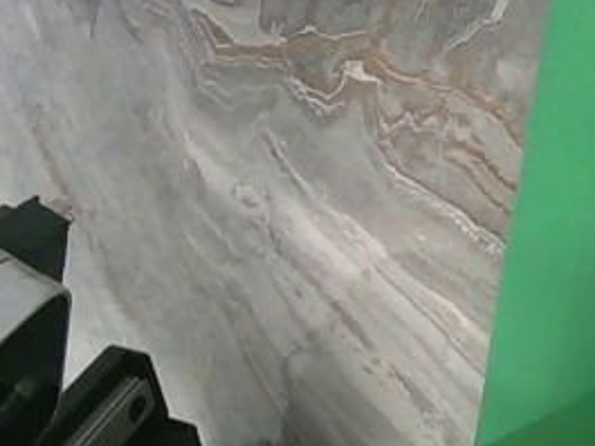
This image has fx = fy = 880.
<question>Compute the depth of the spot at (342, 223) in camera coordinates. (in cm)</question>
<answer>17.5</answer>
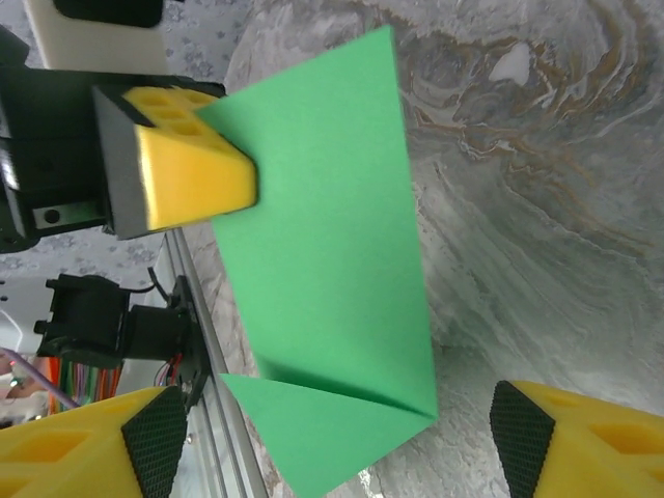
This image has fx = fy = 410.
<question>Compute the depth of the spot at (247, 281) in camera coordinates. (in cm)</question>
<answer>15.3</answer>
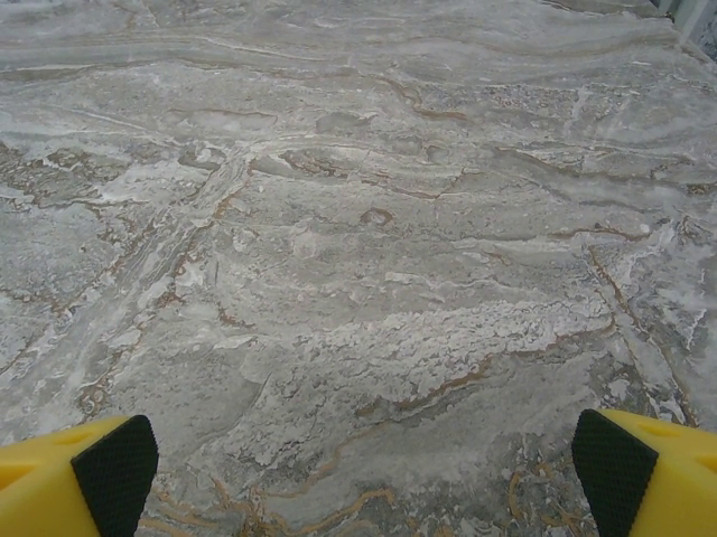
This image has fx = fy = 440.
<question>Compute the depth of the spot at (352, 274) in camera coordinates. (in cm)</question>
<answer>18.9</answer>
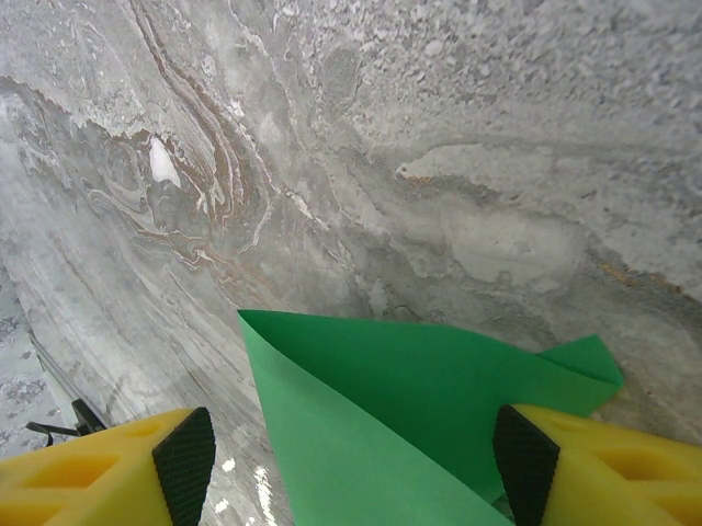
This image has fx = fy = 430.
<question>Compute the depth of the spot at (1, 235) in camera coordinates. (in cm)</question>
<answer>49.5</answer>
